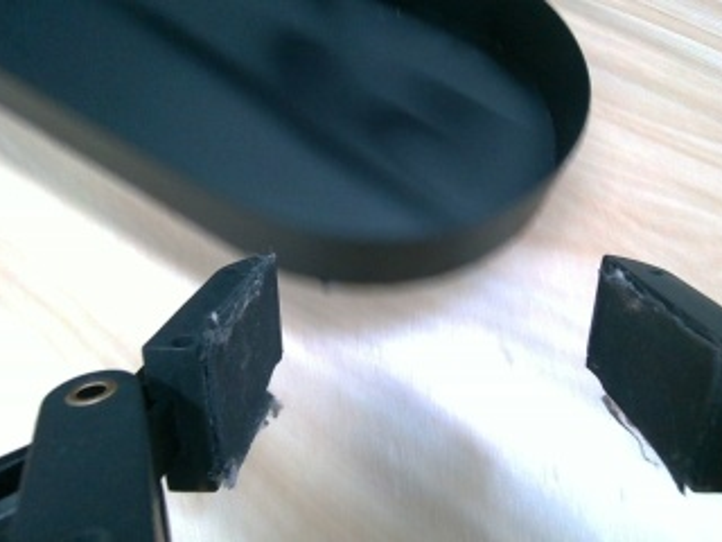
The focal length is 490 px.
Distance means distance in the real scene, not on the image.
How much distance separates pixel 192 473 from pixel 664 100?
23.3cm

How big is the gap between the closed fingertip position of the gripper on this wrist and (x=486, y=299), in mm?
48

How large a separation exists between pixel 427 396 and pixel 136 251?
0.100m

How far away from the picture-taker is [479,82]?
20.2cm

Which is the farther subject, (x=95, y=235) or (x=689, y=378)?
(x=95, y=235)

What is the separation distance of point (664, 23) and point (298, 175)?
0.682ft

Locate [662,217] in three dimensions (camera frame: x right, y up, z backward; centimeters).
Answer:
(11.1, 2.0, -17.3)

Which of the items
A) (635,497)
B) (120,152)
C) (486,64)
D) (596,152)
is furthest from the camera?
(486,64)

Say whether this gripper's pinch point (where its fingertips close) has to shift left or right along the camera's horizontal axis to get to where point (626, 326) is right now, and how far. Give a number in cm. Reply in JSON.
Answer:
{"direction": "right", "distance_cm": 3.2}

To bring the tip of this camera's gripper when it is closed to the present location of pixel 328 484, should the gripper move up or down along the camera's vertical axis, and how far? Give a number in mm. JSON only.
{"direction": "down", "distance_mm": 46}

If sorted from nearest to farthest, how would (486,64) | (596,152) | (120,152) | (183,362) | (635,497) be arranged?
(183,362) → (635,497) → (120,152) → (596,152) → (486,64)

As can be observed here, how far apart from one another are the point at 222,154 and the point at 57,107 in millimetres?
49

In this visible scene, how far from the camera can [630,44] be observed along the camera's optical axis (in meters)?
0.227

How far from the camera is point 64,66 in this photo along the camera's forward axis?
19.7 centimetres

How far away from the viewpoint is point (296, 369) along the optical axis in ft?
0.460

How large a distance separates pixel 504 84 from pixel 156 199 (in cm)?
14.3

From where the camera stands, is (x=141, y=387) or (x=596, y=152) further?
(x=596, y=152)

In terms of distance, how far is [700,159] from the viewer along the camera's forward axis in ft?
0.622

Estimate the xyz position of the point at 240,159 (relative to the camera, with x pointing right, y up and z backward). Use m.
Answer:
(-0.042, 0.039, -0.176)

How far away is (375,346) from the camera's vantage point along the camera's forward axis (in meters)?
0.145

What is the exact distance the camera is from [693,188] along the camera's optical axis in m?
0.181

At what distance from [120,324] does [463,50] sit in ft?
0.569

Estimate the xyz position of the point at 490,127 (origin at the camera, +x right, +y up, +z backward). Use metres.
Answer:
(0.051, 0.056, -0.189)

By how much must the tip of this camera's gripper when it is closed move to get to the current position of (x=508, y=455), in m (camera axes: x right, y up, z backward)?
(0.023, -0.041, -0.018)

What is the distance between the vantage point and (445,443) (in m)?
0.131

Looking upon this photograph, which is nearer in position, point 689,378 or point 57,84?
point 689,378

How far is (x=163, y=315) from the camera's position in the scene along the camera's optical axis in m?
0.148
